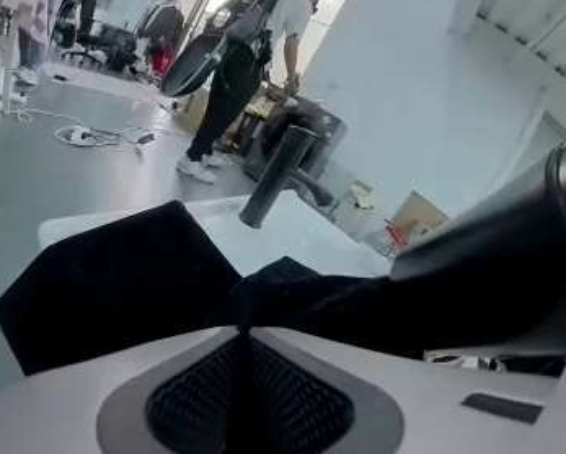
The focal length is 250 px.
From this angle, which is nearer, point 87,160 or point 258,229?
point 258,229

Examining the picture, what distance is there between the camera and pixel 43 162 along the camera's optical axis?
31.58 inches

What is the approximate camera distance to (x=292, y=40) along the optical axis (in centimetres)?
127.0

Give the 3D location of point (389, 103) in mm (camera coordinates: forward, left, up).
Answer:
(2334, -1139, 1261)

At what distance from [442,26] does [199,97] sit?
9.152ft

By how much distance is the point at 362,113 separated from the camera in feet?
8.061

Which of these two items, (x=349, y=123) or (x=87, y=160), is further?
(x=349, y=123)

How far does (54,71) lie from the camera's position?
171.8cm

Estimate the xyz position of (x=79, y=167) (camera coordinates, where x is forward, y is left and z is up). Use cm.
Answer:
(95.0, 100.3, 28.4)

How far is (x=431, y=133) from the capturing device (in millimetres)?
2242

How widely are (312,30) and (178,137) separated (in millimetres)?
2302

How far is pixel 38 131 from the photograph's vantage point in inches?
36.07

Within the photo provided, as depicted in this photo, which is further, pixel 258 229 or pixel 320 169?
pixel 320 169

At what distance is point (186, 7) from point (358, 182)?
13.943 feet

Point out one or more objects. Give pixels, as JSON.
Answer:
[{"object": "dark fabric", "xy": [114, 278]}]

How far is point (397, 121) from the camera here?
2347 millimetres

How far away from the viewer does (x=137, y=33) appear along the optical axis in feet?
10.444

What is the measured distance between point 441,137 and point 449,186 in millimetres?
494
